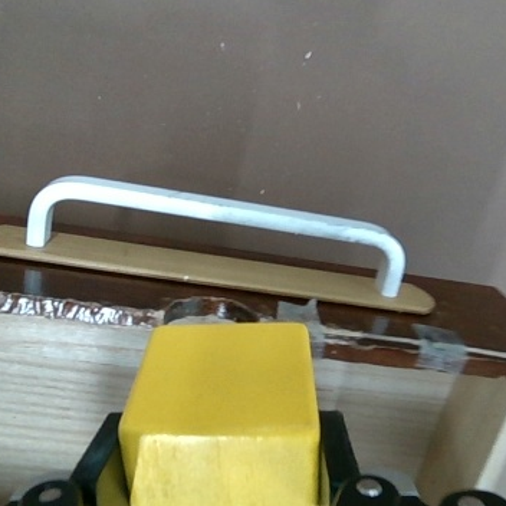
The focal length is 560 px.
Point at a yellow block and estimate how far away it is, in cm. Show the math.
Position in the image: (220, 433)
Edges: (121, 445), (318, 445)
Size in pixels = 318 − 121 = 197 px
Physical size ≈ 4.7 cm
Depth = focal length × physical size ÷ size in pixels = 560 × 4.7 ÷ 197 = 13.4 cm
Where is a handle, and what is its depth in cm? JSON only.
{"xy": [76, 189], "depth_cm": 22.6}
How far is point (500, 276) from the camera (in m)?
0.437
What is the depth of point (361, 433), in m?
0.326
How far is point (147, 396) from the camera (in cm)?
14.4
